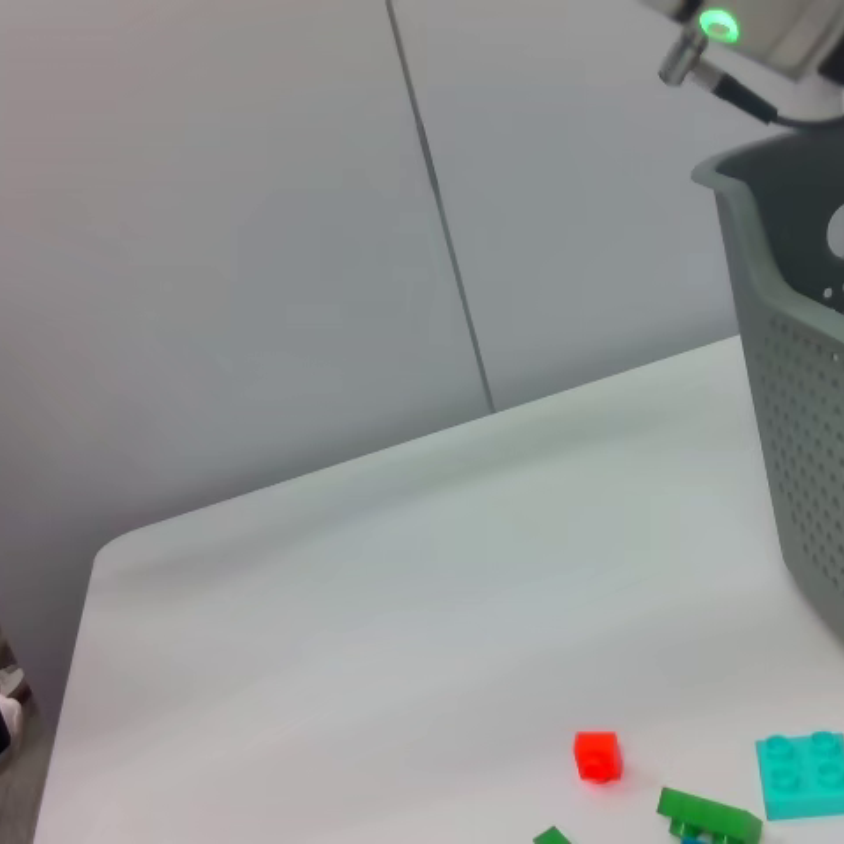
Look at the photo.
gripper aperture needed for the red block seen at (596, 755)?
17 mm.

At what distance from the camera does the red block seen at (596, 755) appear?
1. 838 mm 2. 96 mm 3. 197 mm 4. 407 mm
4

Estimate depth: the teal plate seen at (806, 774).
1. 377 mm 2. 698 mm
1

